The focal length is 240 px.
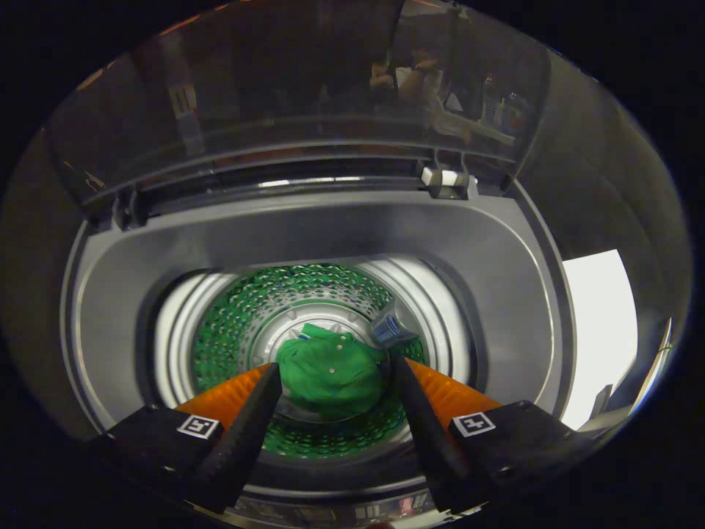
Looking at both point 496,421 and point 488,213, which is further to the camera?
point 488,213

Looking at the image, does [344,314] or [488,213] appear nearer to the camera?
[488,213]

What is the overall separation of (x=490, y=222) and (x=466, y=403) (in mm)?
114

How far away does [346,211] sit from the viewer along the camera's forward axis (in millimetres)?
118

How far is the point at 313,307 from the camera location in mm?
193

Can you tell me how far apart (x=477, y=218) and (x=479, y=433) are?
4.96 inches

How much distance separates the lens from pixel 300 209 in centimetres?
11.3

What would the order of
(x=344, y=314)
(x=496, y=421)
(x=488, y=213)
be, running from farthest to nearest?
(x=344, y=314) → (x=488, y=213) → (x=496, y=421)

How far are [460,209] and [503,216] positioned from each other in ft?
0.107

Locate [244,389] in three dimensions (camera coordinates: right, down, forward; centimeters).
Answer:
(-5.6, 7.5, 10.0)

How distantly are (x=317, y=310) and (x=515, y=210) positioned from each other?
17.5 cm

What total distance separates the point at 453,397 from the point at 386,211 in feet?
0.368

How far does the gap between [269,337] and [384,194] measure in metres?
0.152

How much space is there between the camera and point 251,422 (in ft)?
0.250

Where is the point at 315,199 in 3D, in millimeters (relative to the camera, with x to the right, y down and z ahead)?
(-18, -37, 113)

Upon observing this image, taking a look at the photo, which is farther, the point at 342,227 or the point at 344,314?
the point at 344,314

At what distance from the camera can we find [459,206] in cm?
12.2

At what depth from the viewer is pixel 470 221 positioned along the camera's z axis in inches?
5.17

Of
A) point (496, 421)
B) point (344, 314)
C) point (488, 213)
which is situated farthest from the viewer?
point (344, 314)

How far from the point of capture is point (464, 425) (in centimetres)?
6.1

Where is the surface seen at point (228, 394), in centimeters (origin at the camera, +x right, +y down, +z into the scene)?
(-6.2, 7.4, 9.2)

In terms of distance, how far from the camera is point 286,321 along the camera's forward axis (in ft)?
0.614

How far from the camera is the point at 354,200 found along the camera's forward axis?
115 millimetres
